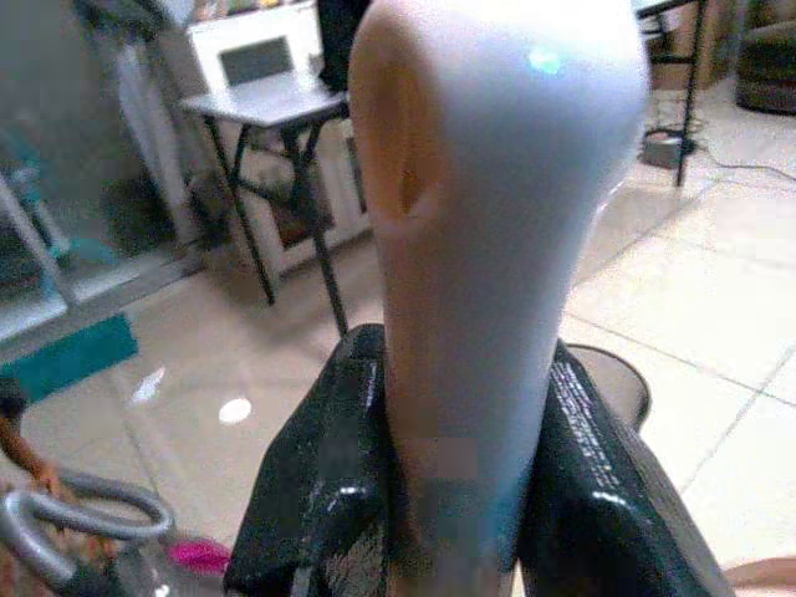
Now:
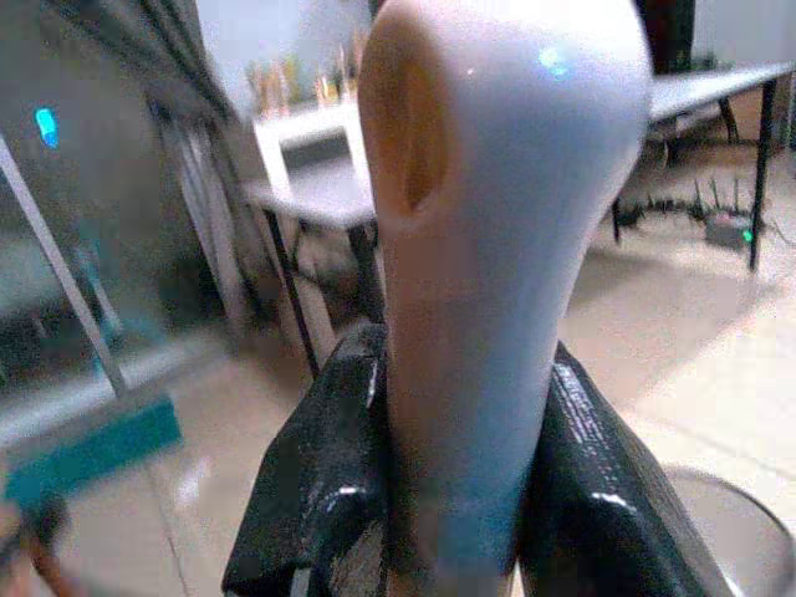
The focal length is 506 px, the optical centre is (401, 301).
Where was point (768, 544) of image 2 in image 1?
[643, 402]
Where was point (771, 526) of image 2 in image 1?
[647, 387]
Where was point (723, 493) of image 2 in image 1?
[614, 365]
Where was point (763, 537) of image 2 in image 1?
[640, 398]
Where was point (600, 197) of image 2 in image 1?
on the gripper
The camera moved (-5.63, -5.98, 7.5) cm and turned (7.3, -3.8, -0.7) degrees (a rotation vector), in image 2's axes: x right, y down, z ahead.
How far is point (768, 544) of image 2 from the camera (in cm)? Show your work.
Same point in image 1: (643, 402)
Lens distortion: small
Without the rotation = (643, 402) rotated by (-7.3, 3.8, 0.7) degrees = (694, 480)
Shift in x = 694 - 768 = -74 px
Pixels from centre = 694 - 401 = 293 px
Depth = (focal length · move right - pixels from centre · move ahead) / shift = (506 · (-5.63) - 293 · 7.5) / (-74) = (-2848.78 - 2197.5) / (-74) = -5046.28 / (-74) = 68.2 cm
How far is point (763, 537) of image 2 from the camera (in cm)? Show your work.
Same point in image 1: (640, 398)
Lens distortion: small
Without the rotation = (640, 398) rotated by (-7.3, 3.8, 0.7) degrees = (690, 475)
Shift in x = 690 - 763 = -73 px
Pixels from centre = 690 - 401 = 289 px
Depth = (focal length · move right - pixels from centre · move ahead) / shift = (506 · (-5.63) - 289 · 7.5) / (-73) = (-2848.78 - 2167.5) / (-73) = -5016.28 / (-73) = 68.7 cm
